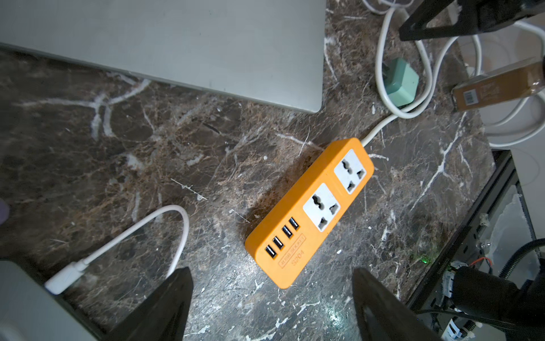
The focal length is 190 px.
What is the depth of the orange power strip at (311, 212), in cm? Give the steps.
Real size ~ 15.7 cm
Endpoints: (262, 268), (365, 151)
Size in pixels = sqrt((365 - 262)**2 + (268 - 151)**2) = 156 px
Distance from the camera = focal length * real size / size in pixels = 190 * 15.7 / 156 = 19.1 cm
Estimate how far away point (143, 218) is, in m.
0.15
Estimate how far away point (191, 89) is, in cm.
17.4
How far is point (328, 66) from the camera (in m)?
0.23
